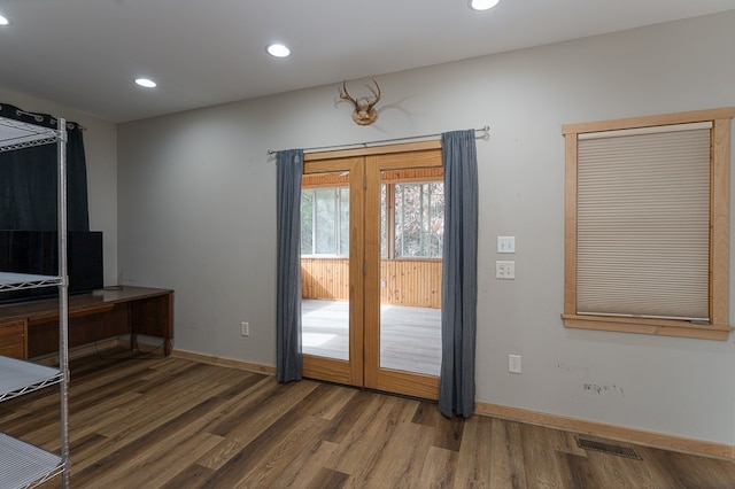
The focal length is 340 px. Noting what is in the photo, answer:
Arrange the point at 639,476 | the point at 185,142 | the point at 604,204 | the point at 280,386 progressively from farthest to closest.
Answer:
the point at 185,142, the point at 280,386, the point at 604,204, the point at 639,476

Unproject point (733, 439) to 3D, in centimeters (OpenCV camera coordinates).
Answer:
(225, 120, 212)

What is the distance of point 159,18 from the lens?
217cm

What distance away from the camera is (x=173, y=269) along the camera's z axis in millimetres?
3863

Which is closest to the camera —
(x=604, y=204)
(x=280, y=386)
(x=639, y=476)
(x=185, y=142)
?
(x=639, y=476)

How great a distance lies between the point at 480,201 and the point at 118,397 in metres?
3.36

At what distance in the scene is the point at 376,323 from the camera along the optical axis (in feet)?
9.73

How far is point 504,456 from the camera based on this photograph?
213 centimetres

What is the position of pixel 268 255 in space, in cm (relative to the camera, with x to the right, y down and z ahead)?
(-97, 11, 337)

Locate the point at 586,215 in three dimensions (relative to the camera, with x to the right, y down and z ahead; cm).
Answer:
(153, -20, 240)

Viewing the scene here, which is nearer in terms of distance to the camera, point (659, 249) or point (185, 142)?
point (659, 249)

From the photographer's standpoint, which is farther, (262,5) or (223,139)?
(223,139)

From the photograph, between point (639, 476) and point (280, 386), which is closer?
point (639, 476)

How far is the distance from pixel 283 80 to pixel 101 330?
134 inches

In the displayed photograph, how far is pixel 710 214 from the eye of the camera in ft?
7.02

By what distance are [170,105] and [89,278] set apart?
6.70 feet

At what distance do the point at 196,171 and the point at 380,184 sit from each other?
211cm

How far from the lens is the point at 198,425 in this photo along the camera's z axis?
2.46 meters

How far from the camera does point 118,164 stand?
13.7 feet

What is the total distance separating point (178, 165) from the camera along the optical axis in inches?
150

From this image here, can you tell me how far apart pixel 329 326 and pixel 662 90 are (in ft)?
10.00

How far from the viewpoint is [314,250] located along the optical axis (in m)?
3.22

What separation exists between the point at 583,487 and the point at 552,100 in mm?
2432
